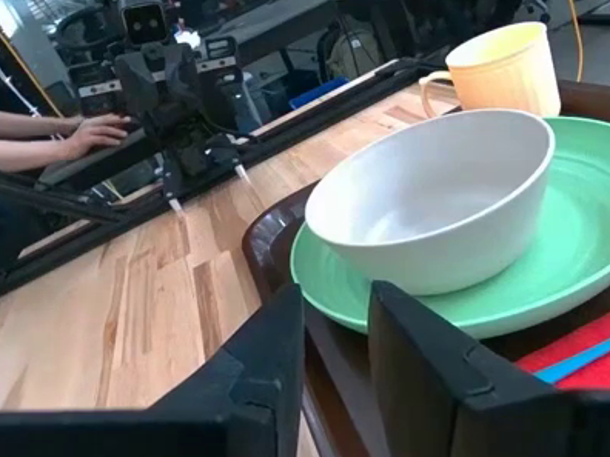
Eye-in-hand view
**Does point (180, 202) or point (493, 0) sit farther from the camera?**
Point (493, 0)

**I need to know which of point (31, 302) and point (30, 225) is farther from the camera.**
Point (30, 225)

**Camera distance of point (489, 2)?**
Approximately 104 inches

